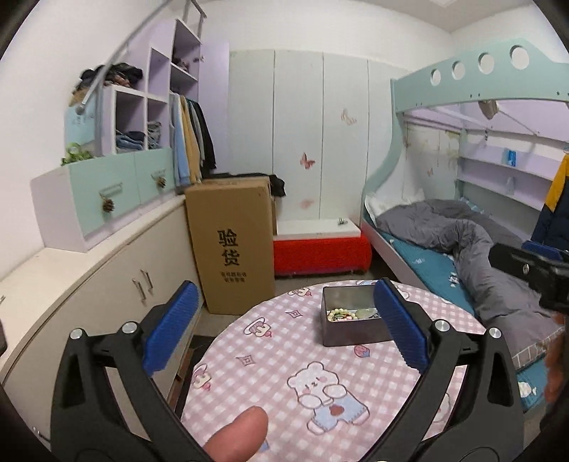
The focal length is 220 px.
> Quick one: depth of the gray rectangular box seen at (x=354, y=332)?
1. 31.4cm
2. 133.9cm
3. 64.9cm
1. 31.4cm
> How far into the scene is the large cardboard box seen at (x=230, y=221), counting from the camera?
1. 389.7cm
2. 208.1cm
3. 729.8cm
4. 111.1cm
4. 111.1cm
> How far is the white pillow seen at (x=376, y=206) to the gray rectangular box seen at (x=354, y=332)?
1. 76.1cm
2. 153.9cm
2. 153.9cm
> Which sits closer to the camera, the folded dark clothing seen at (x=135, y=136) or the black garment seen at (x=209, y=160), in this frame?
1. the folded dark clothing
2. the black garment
1. the folded dark clothing
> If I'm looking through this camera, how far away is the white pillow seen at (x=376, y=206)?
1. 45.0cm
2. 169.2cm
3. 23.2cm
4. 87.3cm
2. 169.2cm
